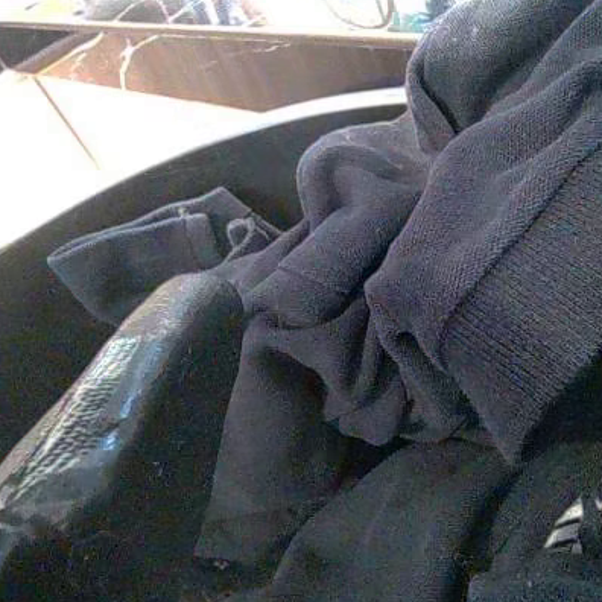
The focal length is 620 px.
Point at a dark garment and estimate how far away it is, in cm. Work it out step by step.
Pixel: (111, 266)
Edges: (73, 294), (243, 204)
Size in the image = √((243 − 73)² + (294 − 204)²) = 192 px
True size ≈ 7.3 cm
Depth = focal length × true size ÷ size in the image = 620 × 7.3 ÷ 192 = 23.6 cm
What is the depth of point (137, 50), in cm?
73.7
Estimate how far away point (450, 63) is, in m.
0.166
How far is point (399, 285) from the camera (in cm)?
12.9
